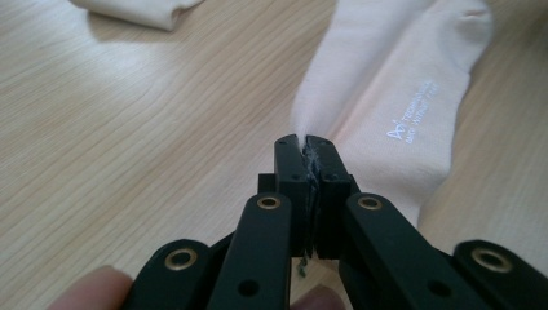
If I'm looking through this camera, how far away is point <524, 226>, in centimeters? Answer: Its depth is about 13.5 cm.
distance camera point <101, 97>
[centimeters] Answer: About 18.3 cm.
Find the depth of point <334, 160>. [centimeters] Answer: The depth is 9.1 cm.
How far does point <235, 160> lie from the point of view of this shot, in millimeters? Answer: 157 mm or so.
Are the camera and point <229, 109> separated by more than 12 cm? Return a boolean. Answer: true
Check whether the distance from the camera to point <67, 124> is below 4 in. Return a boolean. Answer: false
